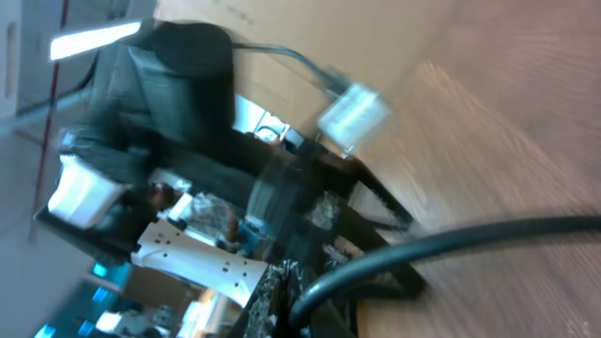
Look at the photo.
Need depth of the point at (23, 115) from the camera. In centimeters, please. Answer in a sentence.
From the viewpoint of this photo, the point at (23, 115) is 317 centimeters away.
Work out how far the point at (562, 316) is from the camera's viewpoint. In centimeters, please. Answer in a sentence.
Along the camera's viewing axis, the point at (562, 316) is 26 centimeters out.
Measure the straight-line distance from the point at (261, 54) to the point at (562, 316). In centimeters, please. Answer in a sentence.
The straight-line distance between the point at (261, 54) and the point at (562, 316) is 80 centimeters.
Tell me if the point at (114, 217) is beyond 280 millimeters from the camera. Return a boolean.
True
